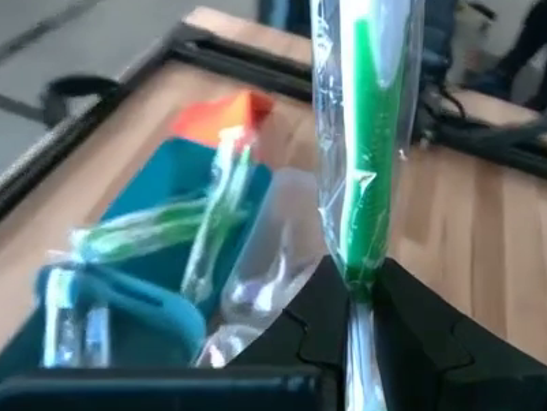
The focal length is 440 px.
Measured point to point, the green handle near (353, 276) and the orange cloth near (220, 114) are 19 inches apart.
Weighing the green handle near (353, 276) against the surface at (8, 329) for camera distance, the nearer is the green handle near (353, 276).
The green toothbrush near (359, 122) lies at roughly 3 inches from the camera.
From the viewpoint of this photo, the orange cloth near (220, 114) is 22 inches away.
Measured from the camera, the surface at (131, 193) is 18 inches away.
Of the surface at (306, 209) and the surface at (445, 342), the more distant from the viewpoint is the surface at (306, 209).
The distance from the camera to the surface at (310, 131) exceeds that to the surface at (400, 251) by 5 inches.
